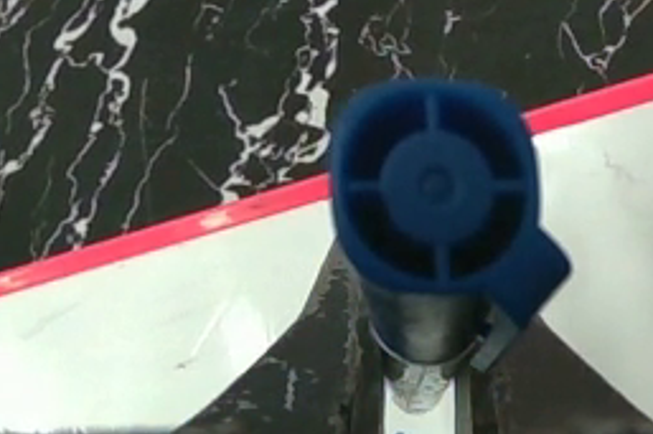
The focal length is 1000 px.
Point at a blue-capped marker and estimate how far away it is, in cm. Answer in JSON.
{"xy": [433, 166], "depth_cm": 5.9}
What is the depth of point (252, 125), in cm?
52.9
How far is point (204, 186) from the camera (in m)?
0.52
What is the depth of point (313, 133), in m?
0.51
